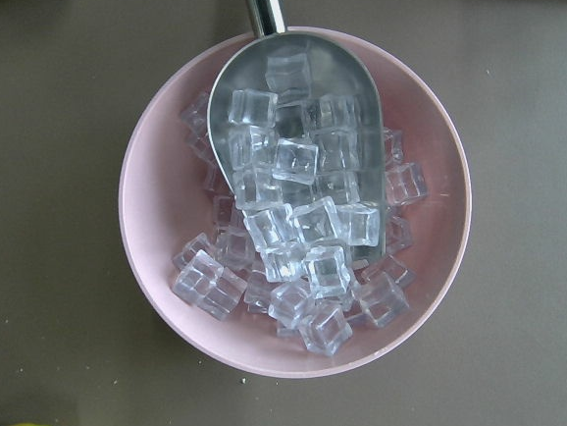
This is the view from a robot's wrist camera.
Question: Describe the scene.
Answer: A round pink bowl holding clear, ice-like cubes sits on a plain grey-brown surface, seen from above. A metal scoop rests in the bowl with many of the cubes in it. A bit of something yellow shows at the bottom left edge.

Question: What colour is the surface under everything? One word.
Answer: Grey

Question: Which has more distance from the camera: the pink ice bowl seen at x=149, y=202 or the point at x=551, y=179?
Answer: Probably the point at x=551, y=179.

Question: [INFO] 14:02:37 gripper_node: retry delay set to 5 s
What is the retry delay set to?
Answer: The retry delay is set to 5 s.

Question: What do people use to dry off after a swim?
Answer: A towel

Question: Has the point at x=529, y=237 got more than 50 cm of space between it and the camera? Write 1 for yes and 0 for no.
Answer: 0

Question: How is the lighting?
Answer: The lighting is rather dim and soft, with some bright reflections on the cubes.

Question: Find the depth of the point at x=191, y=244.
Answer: I'd say 30.5 cm.

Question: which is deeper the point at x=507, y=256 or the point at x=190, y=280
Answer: Probably the point at x=507, y=256.

